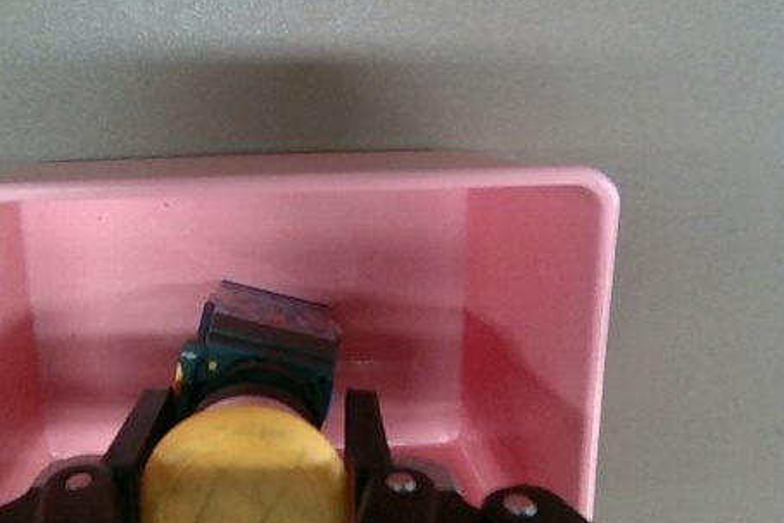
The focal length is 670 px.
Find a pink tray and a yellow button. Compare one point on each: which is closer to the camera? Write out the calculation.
Pink tray: pixel (11, 306), depth ≈ 18.1 cm
Yellow button: pixel (244, 482), depth ≈ 12.2 cm
Compare the depths: 12.2 < 18.1
Closer to the camera: yellow button
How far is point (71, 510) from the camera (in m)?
0.109
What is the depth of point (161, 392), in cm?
15.5
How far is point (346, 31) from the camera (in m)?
0.184
